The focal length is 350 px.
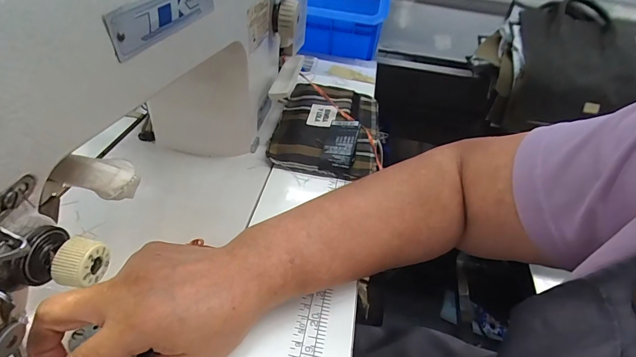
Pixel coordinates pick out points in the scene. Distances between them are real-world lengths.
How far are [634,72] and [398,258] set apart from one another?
2.022ft

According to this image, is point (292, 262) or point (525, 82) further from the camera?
point (525, 82)

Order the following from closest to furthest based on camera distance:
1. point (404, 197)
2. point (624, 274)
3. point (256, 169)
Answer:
point (624, 274), point (404, 197), point (256, 169)

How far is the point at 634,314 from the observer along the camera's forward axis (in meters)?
0.181

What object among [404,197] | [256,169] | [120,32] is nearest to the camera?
[120,32]

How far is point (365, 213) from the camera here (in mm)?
277

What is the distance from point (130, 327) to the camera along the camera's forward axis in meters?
0.191

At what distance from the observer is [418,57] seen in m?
0.859

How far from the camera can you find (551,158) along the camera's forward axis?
0.830 ft

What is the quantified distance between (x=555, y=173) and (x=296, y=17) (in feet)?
0.944

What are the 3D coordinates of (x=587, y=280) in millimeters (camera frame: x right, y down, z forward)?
(164, 62, 211)

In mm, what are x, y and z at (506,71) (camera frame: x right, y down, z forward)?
(326, -186, 600)

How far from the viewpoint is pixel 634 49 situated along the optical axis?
0.614 metres

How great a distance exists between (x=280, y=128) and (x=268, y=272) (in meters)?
0.235

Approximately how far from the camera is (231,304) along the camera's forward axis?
22.2cm

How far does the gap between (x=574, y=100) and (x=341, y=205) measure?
1.825 feet

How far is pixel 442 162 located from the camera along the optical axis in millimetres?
313

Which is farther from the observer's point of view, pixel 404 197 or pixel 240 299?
pixel 404 197

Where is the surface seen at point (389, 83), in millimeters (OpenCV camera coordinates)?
(145, -192, 701)

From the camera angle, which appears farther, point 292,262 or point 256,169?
point 256,169

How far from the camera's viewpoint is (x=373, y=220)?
0.275 m

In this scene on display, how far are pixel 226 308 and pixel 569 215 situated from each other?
0.782 ft

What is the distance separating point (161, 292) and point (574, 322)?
247mm
